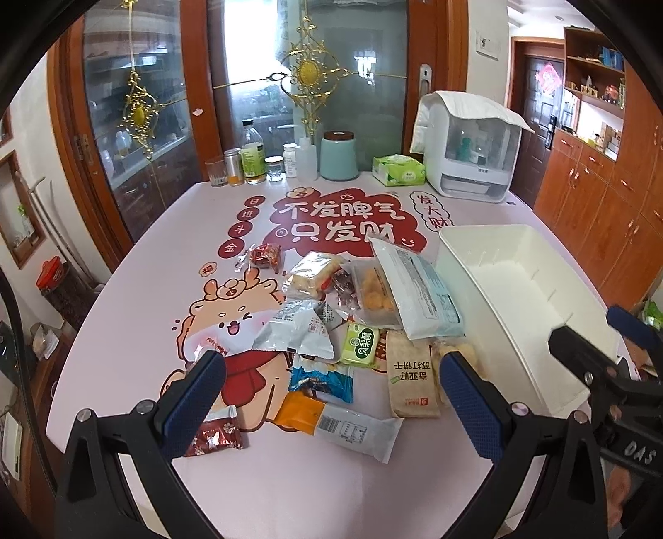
Going by depth from the camera, is point (x=154, y=205) the nearer one relative to point (x=238, y=116)? Answer yes or no.
=> no
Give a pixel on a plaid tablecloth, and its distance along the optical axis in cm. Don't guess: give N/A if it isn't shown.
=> N/A
Any silver pouch in view? Answer yes or no.
=> yes
Find an orange-and-white bar and give the pixel. Don't guess: give N/A if it isn't shown.
=> (x=338, y=421)
Let me know the depth of point (x=141, y=381). Answer in cm.
=> approx. 26.9 centimetres
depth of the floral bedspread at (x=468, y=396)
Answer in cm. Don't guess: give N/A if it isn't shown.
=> N/A
Locate the blue wrapper and estimate the distance from the camera (cm). Don't guess: give N/A if it isn't shown.
=> (x=321, y=379), 25.7 centimetres
quick check: the pink table at (x=315, y=481) or point (x=446, y=392) closer to cam? Don't guess: give N/A if it isn't shown.
=> point (x=446, y=392)
